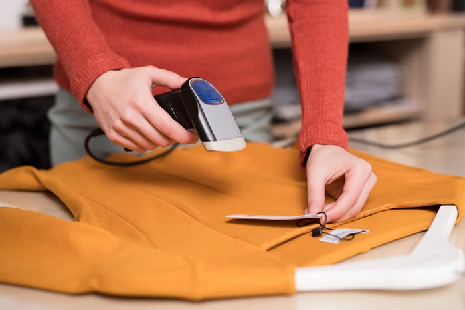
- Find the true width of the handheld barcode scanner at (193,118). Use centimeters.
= 8.3
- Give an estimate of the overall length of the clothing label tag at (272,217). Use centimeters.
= 11.1
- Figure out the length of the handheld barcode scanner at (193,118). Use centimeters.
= 17.6
